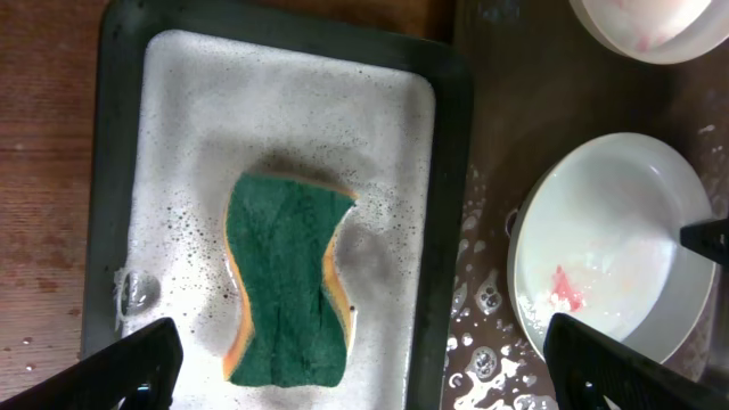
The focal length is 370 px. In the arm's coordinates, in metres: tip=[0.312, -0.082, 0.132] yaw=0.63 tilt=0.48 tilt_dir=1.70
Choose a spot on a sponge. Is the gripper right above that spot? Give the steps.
Sponge: pixel (285, 279)
Going straight down, the gripper lands at: (314, 260)
Error right in the image ≈ -0.016 m
Error up in the image ≈ -0.009 m
Image right, in the arm's axes = (cos(yaw), sin(yaw)) = (cos(0.63), sin(0.63)) = (0.808, 0.589)
Image up, in the arm's axes = (-sin(yaw), cos(yaw)) = (-0.589, 0.808)
Move = error right * image right + error up * image up = -0.016 * (0.808, 0.589) + (-0.009) * (-0.589, 0.808) = (-0.008, -0.017) m
Goal = tip + move = (0.312, -0.082) + (-0.008, -0.017) = (0.304, -0.099) m
Length of the move = sqrt((-0.008)^2 + (-0.017)^2) = 0.019 m
Lined up (within 0.02 m)? 0.019 < 0.02, so yes
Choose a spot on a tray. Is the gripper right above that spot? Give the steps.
Tray: pixel (114, 171)
Going straight down, the gripper lands at: (314, 260)
Error right in the image ≈ -0.105 m
Error up in the image ≈ 0.048 m
Image right, in the arm's axes = (cos(yaw), sin(yaw)) = (cos(0.63), sin(0.63)) = (0.808, 0.589)
Image up, in the arm's axes = (-sin(yaw), cos(yaw)) = (-0.589, 0.808)
Move = error right * image right + error up * image up = -0.105 * (0.808, 0.589) + 0.048 * (-0.589, 0.808) = (-0.113, -0.023) m
Goal = tip + move = (0.312, -0.082) + (-0.113, -0.023) = (0.199, -0.105) m
Length of the move = sqrt((-0.113)^2 + (-0.023)^2) = 0.115 m
Lined up (within 0.02 m)? 0.115 >= 0.02, so no
